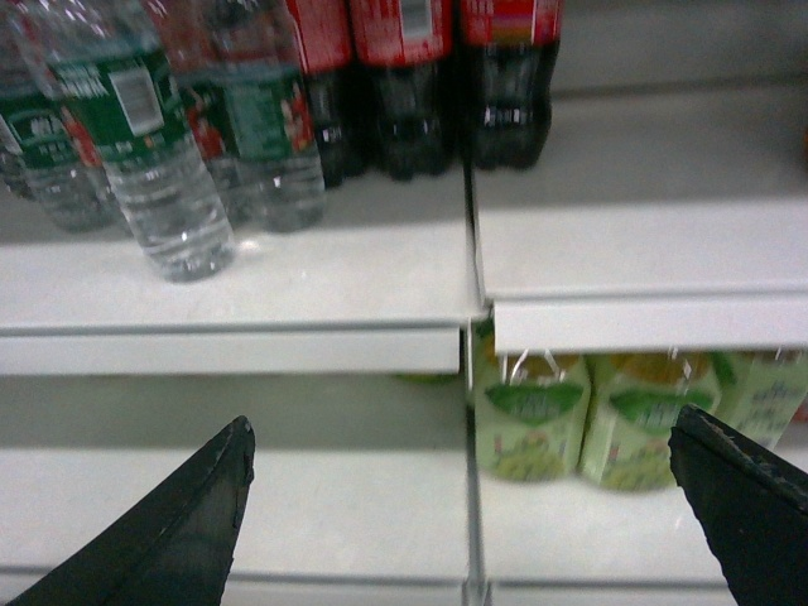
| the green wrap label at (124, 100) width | 5.8cm |
